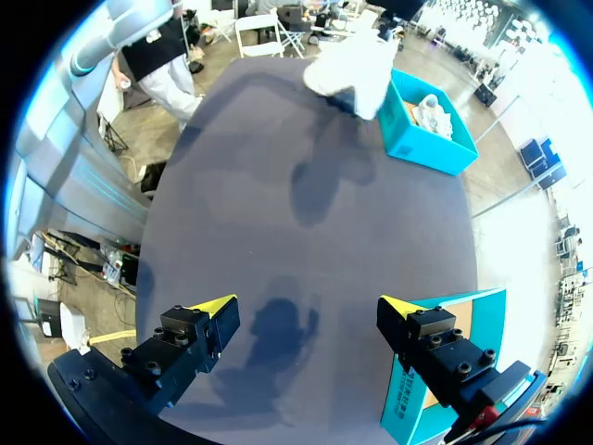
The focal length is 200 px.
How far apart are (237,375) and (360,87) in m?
0.54

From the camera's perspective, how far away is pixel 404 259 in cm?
43.2

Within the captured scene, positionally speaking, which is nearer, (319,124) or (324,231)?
(324,231)

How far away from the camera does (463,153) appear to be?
427 mm

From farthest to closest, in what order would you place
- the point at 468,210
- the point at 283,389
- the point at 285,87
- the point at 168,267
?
the point at 285,87, the point at 468,210, the point at 168,267, the point at 283,389

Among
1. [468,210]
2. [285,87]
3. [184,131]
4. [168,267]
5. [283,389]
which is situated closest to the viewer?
[283,389]

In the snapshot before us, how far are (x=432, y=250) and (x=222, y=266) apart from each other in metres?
0.52

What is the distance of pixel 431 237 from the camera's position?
460mm

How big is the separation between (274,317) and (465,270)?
0.56m

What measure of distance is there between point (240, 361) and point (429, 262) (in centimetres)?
51.0

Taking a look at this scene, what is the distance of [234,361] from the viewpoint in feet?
1.05

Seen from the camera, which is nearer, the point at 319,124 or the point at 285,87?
the point at 319,124

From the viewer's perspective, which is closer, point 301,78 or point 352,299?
point 352,299

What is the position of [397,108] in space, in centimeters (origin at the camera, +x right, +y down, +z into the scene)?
(25.1, -34.2, 44.4)

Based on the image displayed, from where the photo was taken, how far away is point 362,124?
550mm

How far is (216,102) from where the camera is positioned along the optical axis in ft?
1.71

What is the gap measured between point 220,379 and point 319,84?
551mm

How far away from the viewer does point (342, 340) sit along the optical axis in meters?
0.36

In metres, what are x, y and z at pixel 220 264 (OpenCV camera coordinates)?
(-0.190, 0.078, 0.380)

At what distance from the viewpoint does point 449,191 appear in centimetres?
52.1

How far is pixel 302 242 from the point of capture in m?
0.42

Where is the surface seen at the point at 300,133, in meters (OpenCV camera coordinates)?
(-0.025, -0.268, 0.506)

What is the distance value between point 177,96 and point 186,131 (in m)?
0.80
